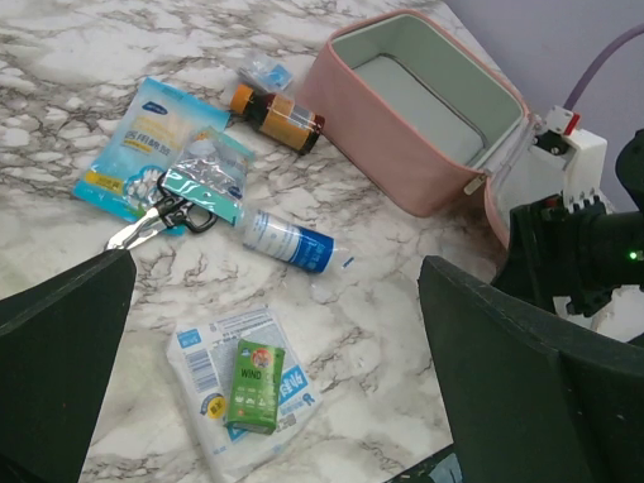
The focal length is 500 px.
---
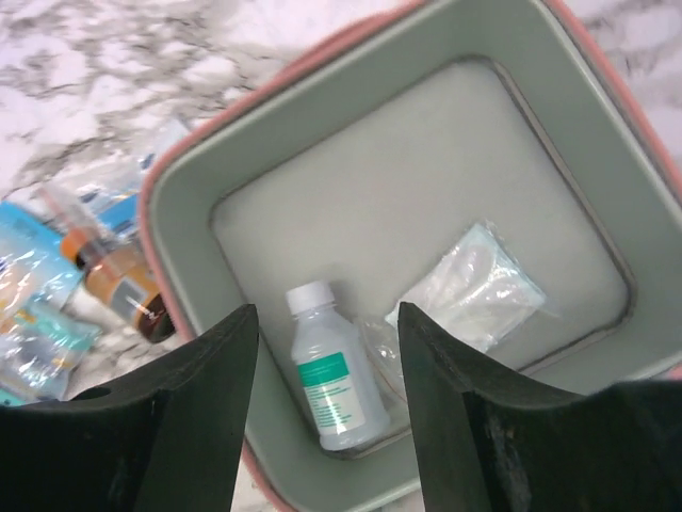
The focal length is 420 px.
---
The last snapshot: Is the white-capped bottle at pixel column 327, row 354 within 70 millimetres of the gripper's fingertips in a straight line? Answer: No
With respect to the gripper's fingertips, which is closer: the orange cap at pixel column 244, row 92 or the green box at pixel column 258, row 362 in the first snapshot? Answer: The green box
